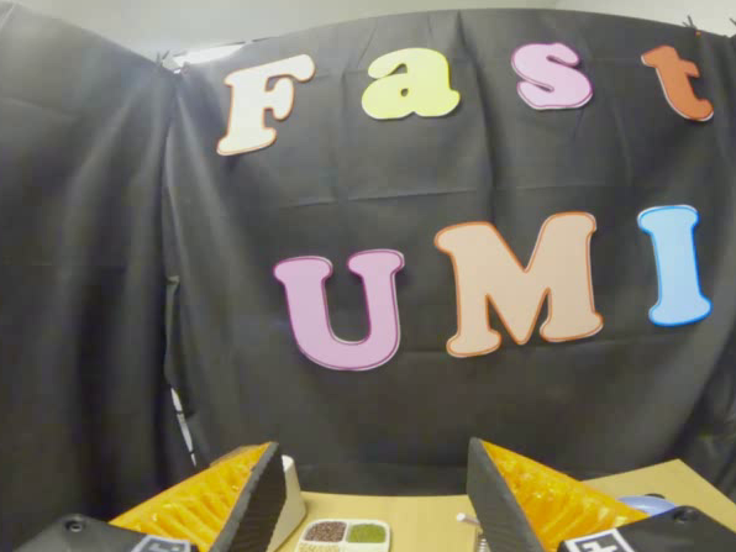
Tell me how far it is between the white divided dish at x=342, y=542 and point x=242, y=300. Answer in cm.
63.4 centimeters.
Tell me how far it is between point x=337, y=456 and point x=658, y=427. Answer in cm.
76.6 centimeters.
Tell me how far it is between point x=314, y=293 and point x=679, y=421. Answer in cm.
93.4 centimeters.
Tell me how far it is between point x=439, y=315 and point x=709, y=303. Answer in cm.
66.6 centimeters.
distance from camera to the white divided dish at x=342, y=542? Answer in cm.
53.3 centimeters.
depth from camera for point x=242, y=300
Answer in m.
0.915 meters.
